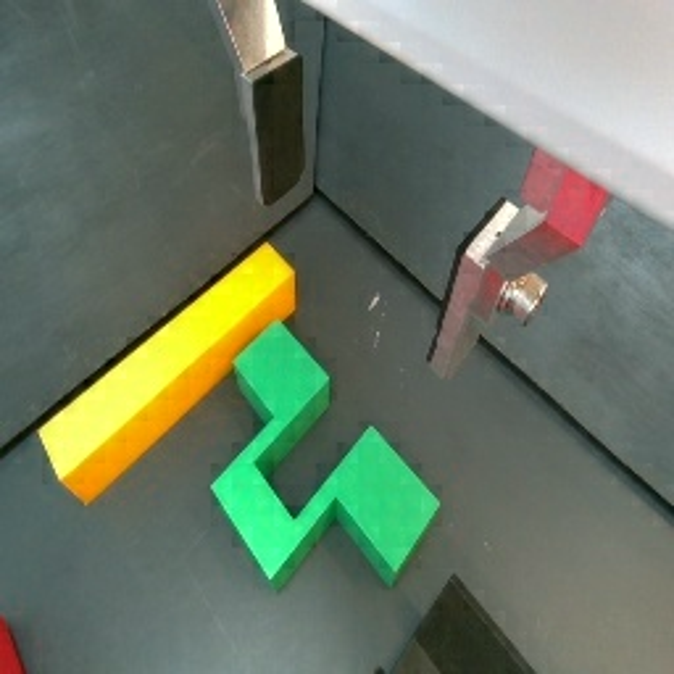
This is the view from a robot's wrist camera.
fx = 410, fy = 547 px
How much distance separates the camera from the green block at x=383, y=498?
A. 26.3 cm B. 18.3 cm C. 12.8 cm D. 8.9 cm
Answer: A
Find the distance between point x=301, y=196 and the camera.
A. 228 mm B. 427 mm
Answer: B
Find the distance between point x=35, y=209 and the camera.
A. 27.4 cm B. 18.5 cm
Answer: A
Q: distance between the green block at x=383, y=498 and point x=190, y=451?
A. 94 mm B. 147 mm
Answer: B
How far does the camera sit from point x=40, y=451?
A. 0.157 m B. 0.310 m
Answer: B
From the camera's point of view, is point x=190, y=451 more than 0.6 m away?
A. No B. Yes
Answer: A
